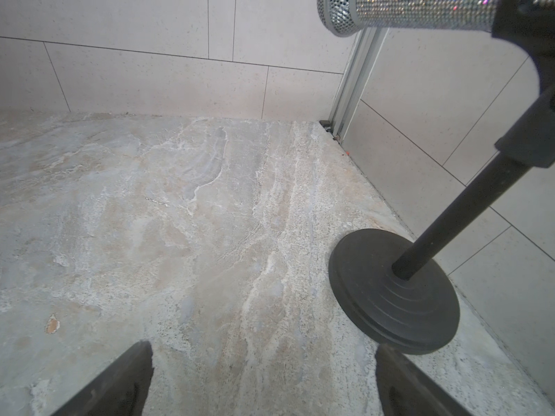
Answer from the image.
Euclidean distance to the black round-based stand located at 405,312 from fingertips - 5.8 inches
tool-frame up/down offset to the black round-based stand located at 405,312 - down: 2.2 inches
